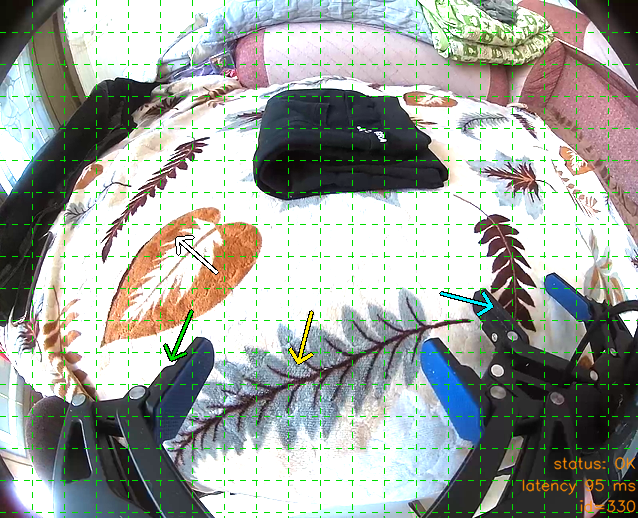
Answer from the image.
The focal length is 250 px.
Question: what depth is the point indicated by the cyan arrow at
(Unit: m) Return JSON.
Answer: {"result_m": 0.121}

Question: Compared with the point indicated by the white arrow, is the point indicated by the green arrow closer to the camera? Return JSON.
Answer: {"result": true}

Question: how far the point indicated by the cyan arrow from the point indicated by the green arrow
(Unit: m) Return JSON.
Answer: {"result_m": 0.205}

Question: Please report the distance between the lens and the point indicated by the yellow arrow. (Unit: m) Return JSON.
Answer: {"result_m": 0.132}

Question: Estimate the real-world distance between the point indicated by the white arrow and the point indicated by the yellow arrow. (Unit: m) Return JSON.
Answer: {"result_m": 0.148}

